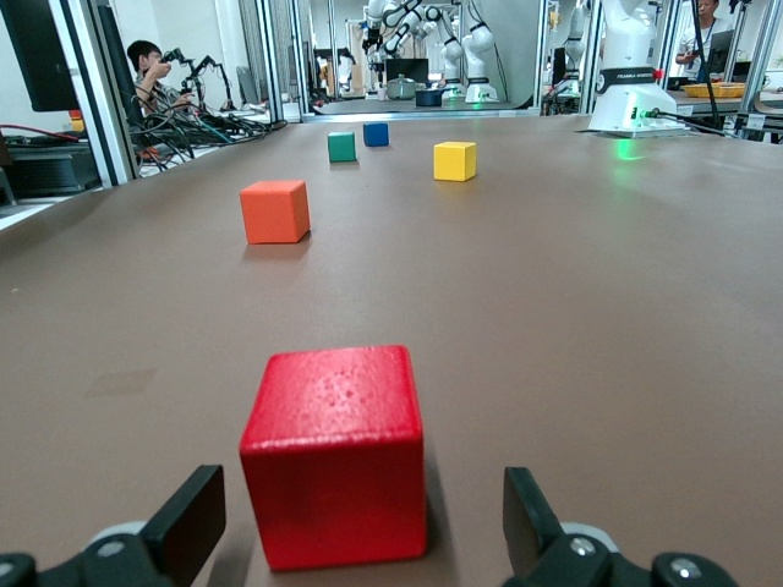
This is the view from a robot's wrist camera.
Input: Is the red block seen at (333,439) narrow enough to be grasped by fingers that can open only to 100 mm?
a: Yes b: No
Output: a
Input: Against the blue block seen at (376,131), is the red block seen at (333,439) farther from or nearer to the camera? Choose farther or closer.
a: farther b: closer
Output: b
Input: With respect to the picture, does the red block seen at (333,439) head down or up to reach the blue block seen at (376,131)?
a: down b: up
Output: b
